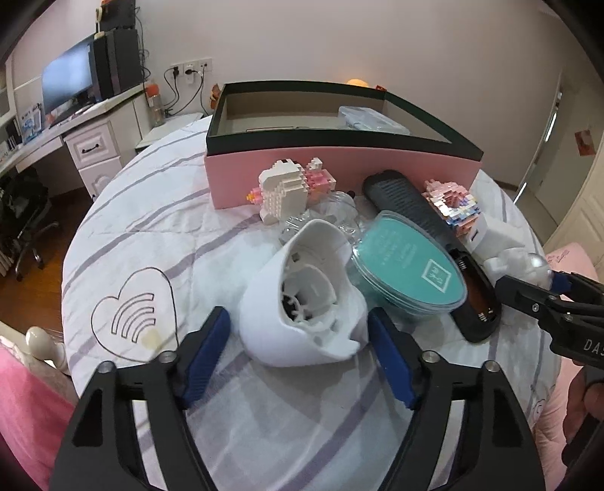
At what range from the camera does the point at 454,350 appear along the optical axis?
107 millimetres

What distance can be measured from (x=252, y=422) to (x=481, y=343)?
0.477ft

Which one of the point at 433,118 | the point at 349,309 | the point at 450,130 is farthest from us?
the point at 433,118

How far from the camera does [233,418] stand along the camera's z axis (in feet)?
0.27

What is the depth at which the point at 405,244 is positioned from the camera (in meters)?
0.12

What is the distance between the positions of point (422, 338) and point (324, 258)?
0.08m

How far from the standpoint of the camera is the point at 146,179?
19.5 centimetres

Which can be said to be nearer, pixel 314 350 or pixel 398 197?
pixel 314 350

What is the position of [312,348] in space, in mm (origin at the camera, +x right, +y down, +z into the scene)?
(5, 33, 72)

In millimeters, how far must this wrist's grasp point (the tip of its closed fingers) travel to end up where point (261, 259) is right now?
38

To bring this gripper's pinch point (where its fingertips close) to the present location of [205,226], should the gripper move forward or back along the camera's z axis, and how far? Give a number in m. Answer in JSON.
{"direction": "forward", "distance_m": 0.028}

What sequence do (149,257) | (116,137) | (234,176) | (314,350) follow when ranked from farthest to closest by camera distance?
(116,137), (234,176), (149,257), (314,350)

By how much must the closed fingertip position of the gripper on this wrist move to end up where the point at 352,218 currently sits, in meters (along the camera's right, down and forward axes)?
(0.038, -0.055, 0.025)

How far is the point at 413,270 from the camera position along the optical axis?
11.1 cm

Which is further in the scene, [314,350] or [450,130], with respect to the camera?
[450,130]

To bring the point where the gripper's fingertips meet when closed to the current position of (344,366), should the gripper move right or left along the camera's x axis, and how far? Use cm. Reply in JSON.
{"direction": "right", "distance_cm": 2.4}

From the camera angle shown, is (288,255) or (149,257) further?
(149,257)

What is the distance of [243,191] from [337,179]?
0.244 feet

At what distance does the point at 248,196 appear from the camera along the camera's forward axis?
0.17 meters

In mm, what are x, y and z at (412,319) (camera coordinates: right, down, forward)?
(69, 42, 122)

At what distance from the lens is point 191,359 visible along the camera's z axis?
7.1 cm

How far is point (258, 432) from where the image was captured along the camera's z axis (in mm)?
79

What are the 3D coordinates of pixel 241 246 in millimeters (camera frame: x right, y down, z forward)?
(-36, -2, 149)

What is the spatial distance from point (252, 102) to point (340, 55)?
1.20 metres

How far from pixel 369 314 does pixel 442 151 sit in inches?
6.93

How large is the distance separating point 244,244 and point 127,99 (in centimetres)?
120.2

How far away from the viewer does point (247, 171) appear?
0.514 feet
